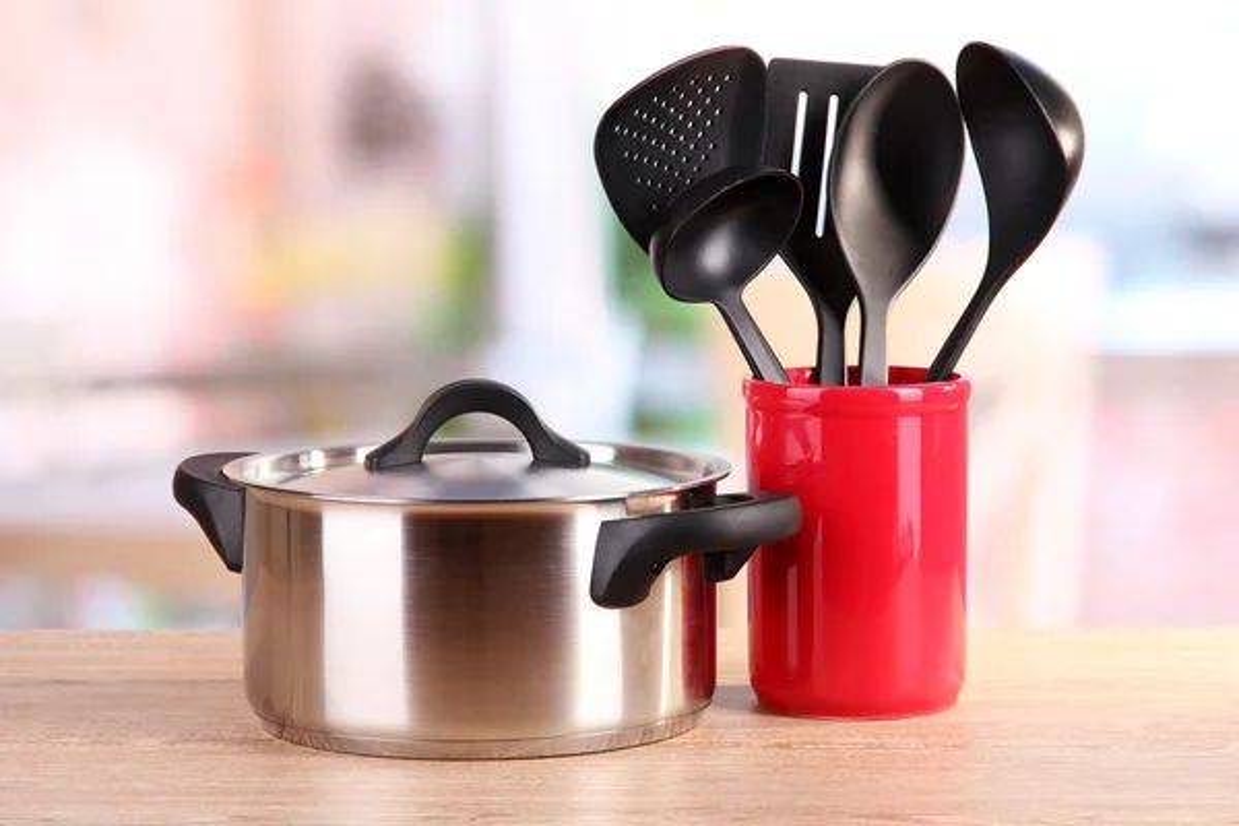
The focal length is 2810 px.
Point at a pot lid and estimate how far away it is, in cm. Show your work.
Position in the image: (480, 463)
Edge pixels: (224, 471), (723, 463)
Size in pixels = sqrt((723 - 224)**2 + (471 - 463)**2) = 499 px
Actual size ~ 23.1 cm
Distance from the camera = focal length * actual size / size in pixels = 2810 * 23.1 / 499 = 130.1 cm
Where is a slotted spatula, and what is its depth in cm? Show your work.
Position in the image: (810, 157)
Edge pixels: (806, 62), (831, 380)
Size in pixels = sqrt((831 - 806)**2 + (380 - 62)**2) = 319 px
Actual size ~ 15.2 cm
Distance from the camera = focal length * actual size / size in pixels = 2810 * 15.2 / 319 = 133.9 cm
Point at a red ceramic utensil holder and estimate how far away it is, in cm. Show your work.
Position in the image: (860, 546)
Edge pixels: (851, 372), (855, 715)
Size in pixels = sqrt((855 - 851)**2 + (715 - 372)**2) = 343 px
Actual size ~ 16.0 cm
Distance from the camera = focal length * actual size / size in pixels = 2810 * 16.0 / 343 = 131.1 cm
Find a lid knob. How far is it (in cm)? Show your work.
Position in the image: (475, 403)
Edge pixels: (366, 455), (587, 451)
Size in pixels = sqrt((587 - 366)**2 + (455 - 451)**2) = 221 px
Actual size ~ 10.2 cm
Distance from the camera = focal length * actual size / size in pixels = 2810 * 10.2 / 221 = 129.7 cm
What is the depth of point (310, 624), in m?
1.24
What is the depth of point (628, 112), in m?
1.32
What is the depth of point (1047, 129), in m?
1.27
